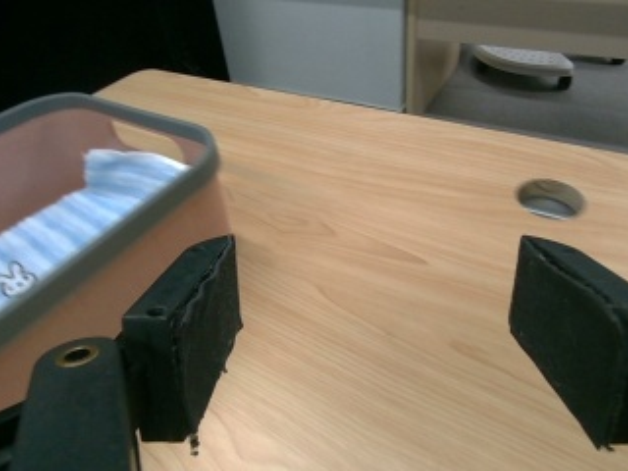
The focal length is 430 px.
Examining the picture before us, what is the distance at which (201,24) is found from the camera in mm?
1343

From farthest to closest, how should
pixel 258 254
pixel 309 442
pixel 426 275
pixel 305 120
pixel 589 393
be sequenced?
pixel 305 120 → pixel 258 254 → pixel 426 275 → pixel 309 442 → pixel 589 393

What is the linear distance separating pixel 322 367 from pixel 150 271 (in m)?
0.111

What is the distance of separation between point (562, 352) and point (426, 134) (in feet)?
1.149

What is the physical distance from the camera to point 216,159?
0.258 meters

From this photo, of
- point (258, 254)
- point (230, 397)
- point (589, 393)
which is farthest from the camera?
point (258, 254)

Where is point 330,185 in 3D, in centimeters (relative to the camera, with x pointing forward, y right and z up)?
(36.3, 1.5, 4.2)

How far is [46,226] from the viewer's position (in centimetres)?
31.9

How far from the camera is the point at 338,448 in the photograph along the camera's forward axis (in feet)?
0.680

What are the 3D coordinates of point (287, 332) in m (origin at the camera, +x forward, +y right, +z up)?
(0.260, -0.016, -0.059)

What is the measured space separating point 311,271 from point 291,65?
1.377 metres

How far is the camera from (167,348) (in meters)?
0.066

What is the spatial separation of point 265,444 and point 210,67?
142.7 cm

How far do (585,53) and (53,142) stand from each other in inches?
50.03

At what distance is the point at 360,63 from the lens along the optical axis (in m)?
1.411

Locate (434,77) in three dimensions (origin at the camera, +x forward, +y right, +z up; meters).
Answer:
(1.580, 0.456, 0.596)

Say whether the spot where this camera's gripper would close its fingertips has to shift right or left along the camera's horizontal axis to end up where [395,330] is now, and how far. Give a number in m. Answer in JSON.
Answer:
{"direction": "right", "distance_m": 0.033}

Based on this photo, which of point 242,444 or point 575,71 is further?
point 575,71

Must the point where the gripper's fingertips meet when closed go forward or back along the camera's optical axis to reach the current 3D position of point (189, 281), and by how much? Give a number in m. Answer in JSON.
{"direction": "back", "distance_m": 0.034}

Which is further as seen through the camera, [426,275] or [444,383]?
[426,275]

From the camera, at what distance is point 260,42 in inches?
59.32

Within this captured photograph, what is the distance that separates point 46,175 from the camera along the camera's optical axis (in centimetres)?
35.8

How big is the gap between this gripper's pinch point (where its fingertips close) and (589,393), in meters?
0.056

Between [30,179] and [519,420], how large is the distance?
38.1 cm

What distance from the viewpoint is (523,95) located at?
1.578m

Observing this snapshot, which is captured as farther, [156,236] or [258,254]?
[258,254]

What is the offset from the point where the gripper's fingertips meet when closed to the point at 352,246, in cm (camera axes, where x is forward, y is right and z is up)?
(19.5, 1.2, -0.1)
